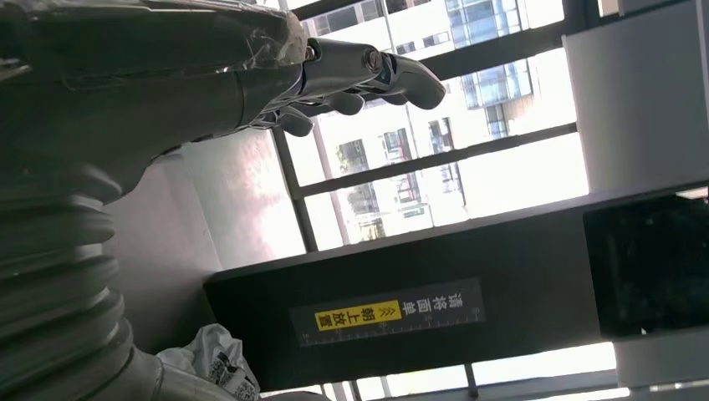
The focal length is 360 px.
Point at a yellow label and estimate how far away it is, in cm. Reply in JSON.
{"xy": [380, 312], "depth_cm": 33.2}
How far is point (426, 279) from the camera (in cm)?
31.9
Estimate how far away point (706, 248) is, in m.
0.277
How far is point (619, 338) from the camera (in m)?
0.300
